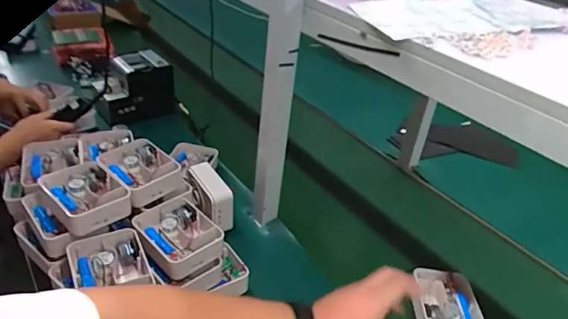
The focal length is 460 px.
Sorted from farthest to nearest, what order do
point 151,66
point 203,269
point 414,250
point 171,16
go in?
point 171,16
point 151,66
point 414,250
point 203,269

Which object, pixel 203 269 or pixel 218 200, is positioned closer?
pixel 203 269

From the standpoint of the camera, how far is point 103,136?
3.000 ft

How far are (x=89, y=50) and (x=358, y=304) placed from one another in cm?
113.9

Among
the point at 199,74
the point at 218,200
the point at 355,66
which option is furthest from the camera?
the point at 355,66

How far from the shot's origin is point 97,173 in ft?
2.378

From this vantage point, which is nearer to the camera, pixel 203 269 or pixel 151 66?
pixel 203 269

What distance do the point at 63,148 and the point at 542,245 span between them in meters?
1.060

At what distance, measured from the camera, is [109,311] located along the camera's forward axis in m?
0.465

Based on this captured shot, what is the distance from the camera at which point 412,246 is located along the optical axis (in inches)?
39.40

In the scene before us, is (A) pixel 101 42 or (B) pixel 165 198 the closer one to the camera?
(B) pixel 165 198

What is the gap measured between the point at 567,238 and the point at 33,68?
148.0cm

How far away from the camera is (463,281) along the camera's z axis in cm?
83.1

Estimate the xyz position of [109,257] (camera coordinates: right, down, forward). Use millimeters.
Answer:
(-246, 138, 643)

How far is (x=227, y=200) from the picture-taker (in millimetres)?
830

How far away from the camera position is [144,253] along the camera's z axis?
66.6 centimetres

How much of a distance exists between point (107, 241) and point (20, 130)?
49.8 centimetres

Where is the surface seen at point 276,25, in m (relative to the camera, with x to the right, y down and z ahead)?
(-0.013, -0.222, 0.757)

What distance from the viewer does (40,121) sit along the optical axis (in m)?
1.003

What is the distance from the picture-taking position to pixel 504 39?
57.3 cm

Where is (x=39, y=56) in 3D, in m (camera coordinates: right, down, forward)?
(-0.721, -0.304, 1.344)

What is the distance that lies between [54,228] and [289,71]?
43.9 cm

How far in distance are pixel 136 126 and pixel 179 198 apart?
1.451 feet
